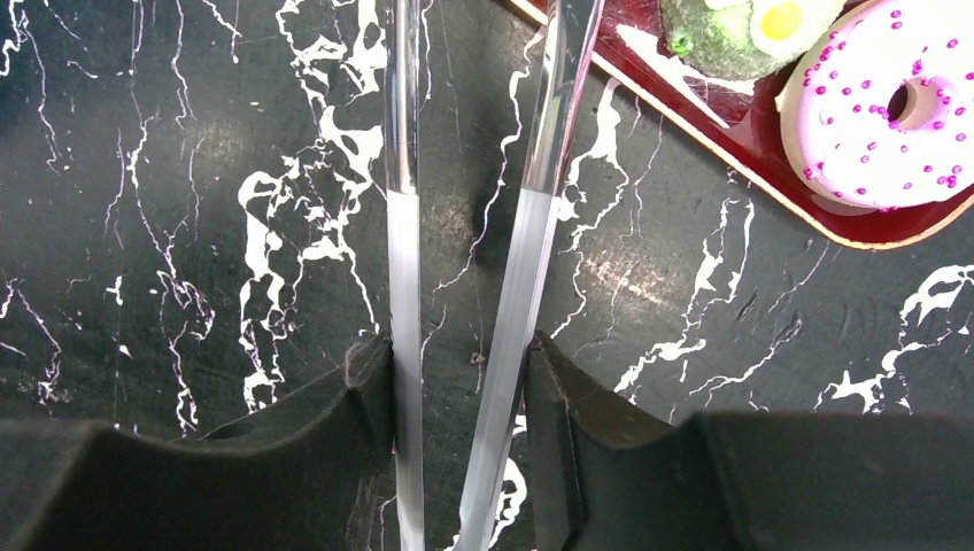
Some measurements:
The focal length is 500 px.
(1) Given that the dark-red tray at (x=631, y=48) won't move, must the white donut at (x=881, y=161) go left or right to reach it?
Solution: Left
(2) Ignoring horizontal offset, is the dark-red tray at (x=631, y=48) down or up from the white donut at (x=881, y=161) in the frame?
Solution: Up
